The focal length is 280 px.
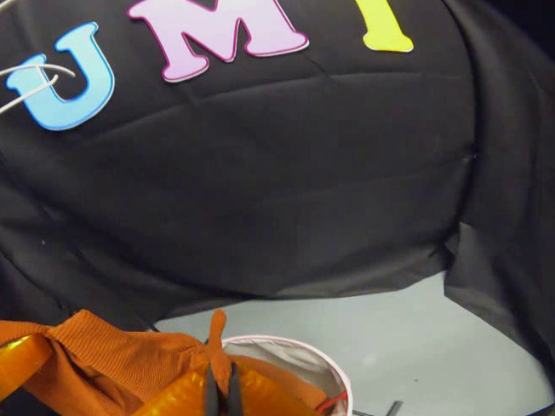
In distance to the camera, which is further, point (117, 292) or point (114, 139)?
point (117, 292)

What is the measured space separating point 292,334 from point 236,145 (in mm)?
888

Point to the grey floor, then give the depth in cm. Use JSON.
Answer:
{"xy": [435, 338], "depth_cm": 90.5}

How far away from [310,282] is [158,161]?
734 millimetres

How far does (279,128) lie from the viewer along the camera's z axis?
2.095ft

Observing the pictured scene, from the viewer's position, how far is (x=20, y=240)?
635 millimetres

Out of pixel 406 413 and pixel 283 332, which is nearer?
pixel 406 413

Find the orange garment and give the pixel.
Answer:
[112, 354]

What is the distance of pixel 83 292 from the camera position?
2.780ft

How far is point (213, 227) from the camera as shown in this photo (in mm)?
781

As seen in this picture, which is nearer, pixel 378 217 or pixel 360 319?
pixel 378 217

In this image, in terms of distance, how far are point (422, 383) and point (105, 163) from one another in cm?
138.9

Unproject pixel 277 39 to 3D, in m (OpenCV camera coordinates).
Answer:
(0.027, -0.432, 0.506)

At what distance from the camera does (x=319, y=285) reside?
1.044 meters

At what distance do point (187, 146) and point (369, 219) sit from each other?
1.980ft

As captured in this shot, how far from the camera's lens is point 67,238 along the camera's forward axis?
72.4 cm

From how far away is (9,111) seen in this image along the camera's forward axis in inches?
17.07

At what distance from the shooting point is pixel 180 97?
21.64 inches

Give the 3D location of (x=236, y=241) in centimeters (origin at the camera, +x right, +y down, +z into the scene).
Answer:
(-12.6, 11.5, 82.5)
